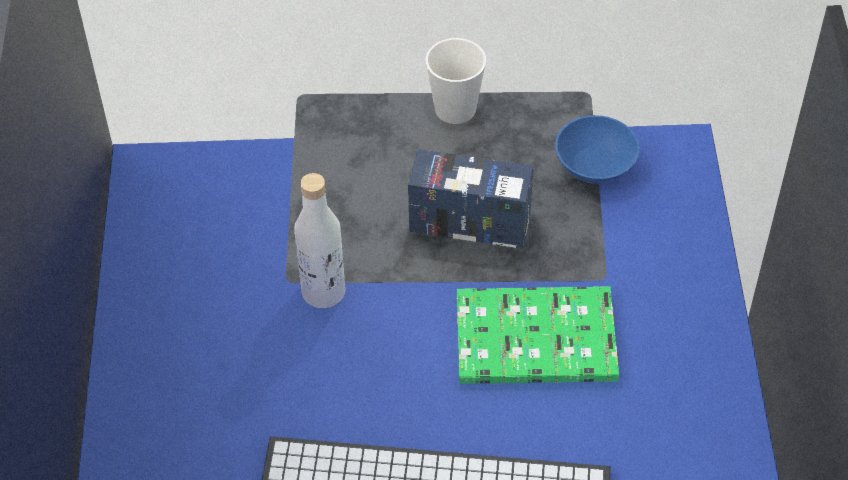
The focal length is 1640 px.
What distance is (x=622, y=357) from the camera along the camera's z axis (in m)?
2.174

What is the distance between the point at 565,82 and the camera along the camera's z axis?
340.0 centimetres

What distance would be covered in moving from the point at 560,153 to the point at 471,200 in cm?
20.1

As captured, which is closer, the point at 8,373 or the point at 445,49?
the point at 8,373

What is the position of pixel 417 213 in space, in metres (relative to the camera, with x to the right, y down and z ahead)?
(-0.009, -0.037, 2.270)

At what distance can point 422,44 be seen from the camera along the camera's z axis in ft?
11.391

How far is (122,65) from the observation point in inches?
135.58

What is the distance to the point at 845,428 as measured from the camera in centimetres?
224.0

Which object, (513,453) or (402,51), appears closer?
(513,453)

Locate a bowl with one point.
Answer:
[597,148]

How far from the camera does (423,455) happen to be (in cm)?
207.0

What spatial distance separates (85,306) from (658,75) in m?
1.604

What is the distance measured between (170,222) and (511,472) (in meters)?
0.626

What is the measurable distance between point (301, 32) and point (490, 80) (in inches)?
16.72

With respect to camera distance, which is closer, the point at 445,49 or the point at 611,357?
the point at 611,357

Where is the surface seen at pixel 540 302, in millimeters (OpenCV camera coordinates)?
(157, 84, 2211)

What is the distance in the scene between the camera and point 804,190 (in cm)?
242.0

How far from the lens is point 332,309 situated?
222.7 cm

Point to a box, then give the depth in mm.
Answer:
[470, 198], 2222 mm
